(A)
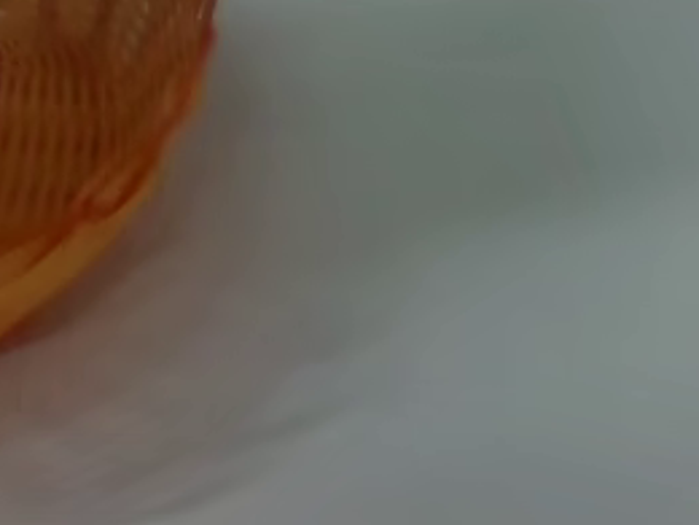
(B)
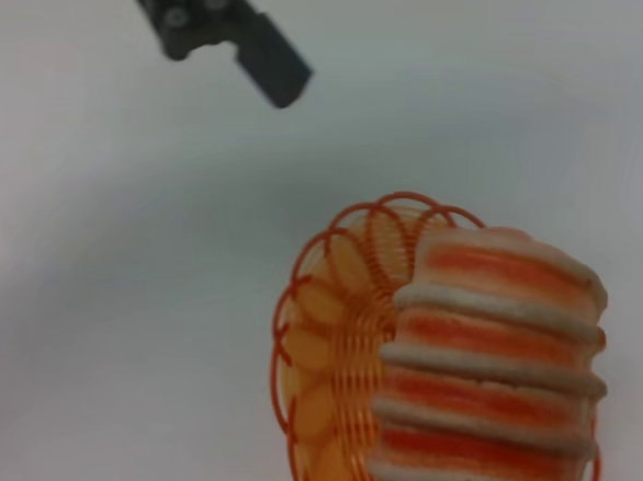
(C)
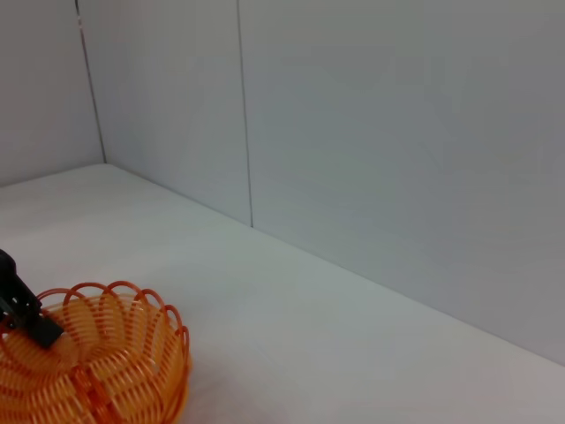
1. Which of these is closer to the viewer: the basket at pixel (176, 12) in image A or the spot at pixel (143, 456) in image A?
the spot at pixel (143, 456) in image A
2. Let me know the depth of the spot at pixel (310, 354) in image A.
about 352 mm
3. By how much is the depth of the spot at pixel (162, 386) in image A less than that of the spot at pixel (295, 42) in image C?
162 mm
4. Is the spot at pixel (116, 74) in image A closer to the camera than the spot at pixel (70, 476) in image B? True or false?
false
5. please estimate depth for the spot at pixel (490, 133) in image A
about 416 mm
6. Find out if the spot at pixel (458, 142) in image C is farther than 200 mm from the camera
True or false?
true
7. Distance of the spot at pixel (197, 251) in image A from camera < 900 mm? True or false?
true
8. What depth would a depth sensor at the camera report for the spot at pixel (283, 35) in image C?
about 515 mm
